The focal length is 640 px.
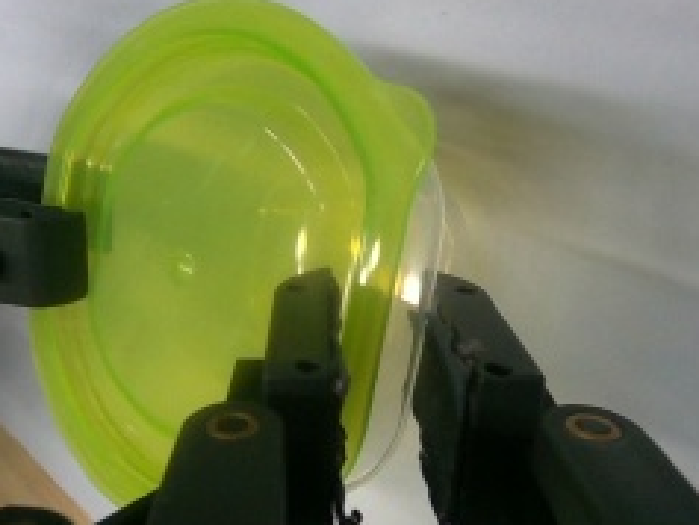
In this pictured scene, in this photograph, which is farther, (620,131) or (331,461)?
(620,131)

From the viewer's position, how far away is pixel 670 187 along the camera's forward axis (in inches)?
5.78

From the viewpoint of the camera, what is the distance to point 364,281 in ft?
0.32

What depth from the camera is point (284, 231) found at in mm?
123

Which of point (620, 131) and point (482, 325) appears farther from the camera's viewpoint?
point (620, 131)

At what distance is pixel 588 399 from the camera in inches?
5.64

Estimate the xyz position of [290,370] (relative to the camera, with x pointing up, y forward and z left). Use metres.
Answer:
(-0.013, 0.076, 0.007)

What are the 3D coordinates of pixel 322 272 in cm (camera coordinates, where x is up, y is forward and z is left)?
(-0.2, 11.0, 0.5)

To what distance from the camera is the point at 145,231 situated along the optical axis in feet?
0.47

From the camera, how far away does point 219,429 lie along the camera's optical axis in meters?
0.07

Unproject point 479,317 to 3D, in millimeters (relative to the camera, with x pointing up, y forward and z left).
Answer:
(-8, 91, -18)

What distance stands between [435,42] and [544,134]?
0.148ft

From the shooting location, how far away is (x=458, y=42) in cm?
18.4

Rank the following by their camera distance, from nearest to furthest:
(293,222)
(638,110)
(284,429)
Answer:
(284,429) < (293,222) < (638,110)

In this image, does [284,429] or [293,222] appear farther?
[293,222]

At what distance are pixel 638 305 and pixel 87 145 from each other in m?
0.13

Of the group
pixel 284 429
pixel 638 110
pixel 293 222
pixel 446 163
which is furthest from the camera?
pixel 446 163

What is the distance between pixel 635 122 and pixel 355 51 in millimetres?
87

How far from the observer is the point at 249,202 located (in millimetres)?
127

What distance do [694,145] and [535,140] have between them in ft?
0.12

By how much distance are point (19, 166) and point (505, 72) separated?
13.0 centimetres

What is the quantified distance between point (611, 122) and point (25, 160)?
0.15m

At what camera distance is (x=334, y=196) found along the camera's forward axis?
113 mm
